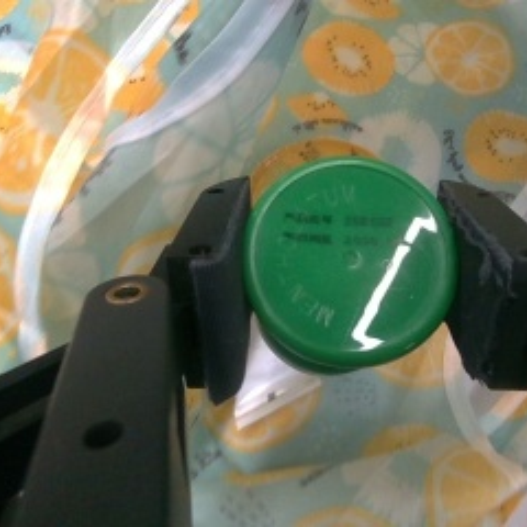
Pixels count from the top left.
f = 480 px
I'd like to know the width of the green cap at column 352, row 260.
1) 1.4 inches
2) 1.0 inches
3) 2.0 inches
1)
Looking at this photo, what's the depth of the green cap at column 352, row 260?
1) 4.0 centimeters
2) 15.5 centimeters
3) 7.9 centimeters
3)
